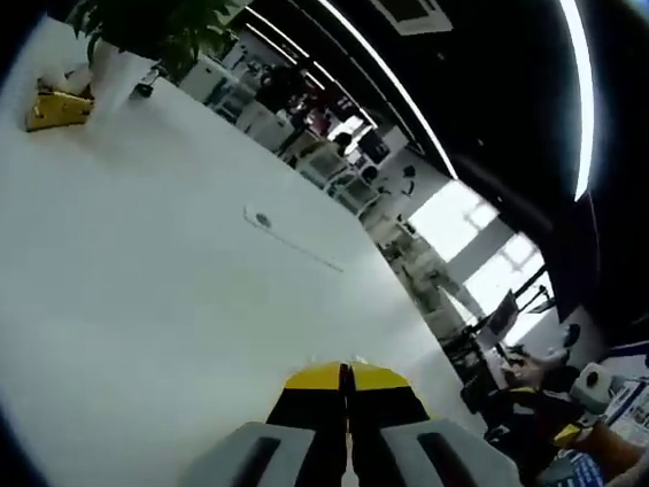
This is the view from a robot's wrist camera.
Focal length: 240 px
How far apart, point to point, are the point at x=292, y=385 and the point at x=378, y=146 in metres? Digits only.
3.96
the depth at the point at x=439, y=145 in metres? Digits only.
4.39
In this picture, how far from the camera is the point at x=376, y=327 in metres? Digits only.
0.51
